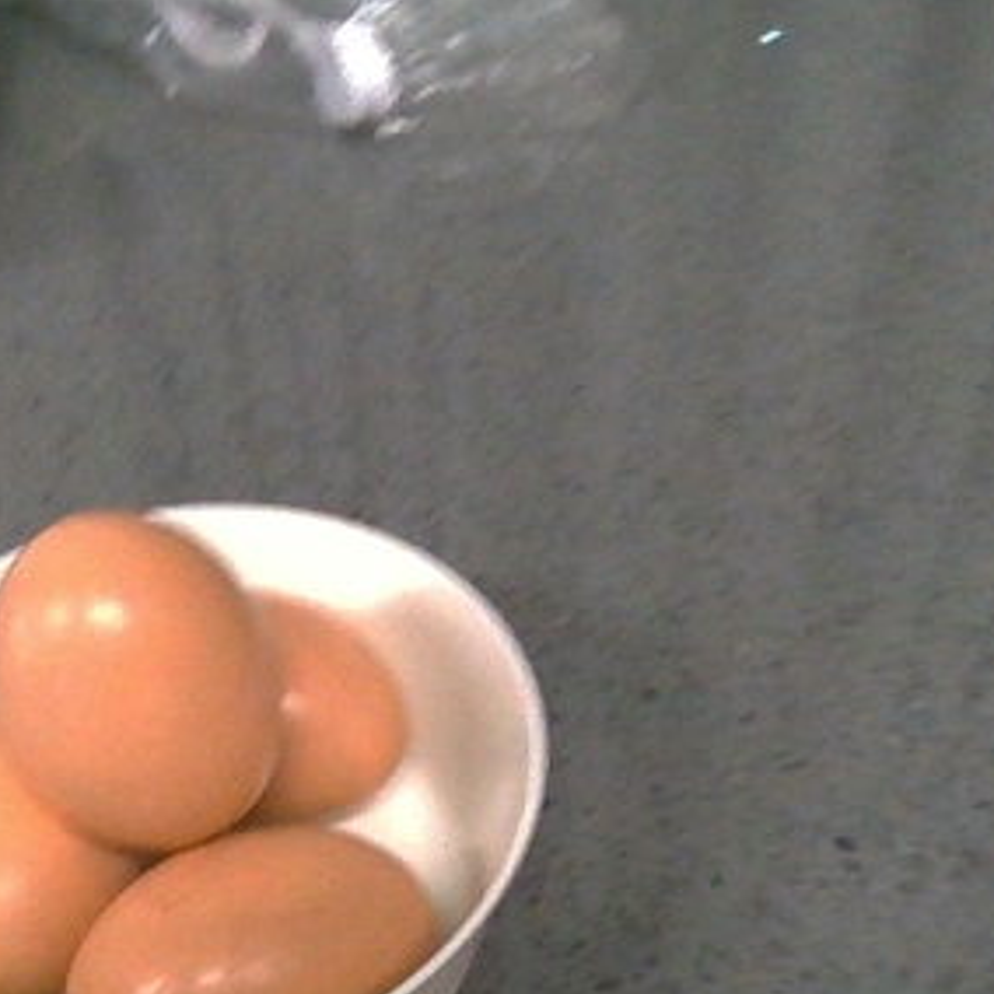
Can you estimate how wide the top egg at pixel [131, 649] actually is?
Just about 39mm.
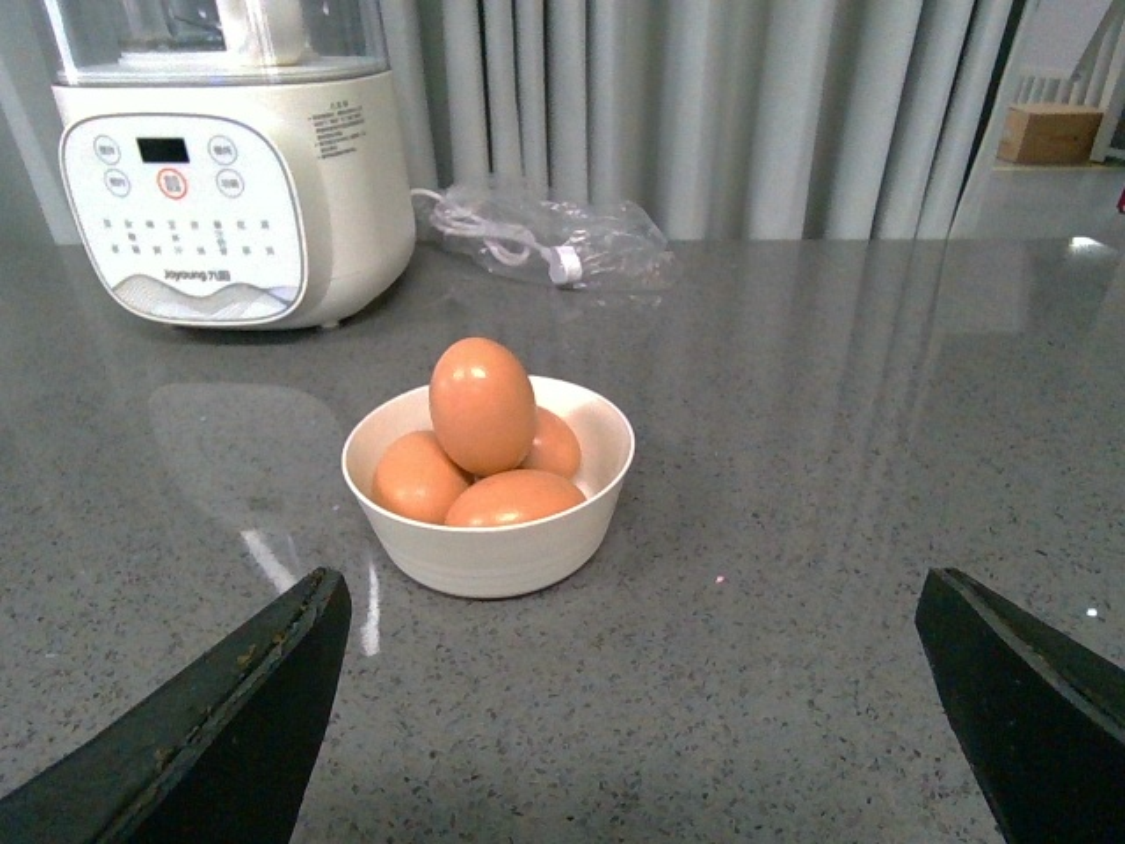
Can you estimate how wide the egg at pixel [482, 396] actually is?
Just about 41mm.
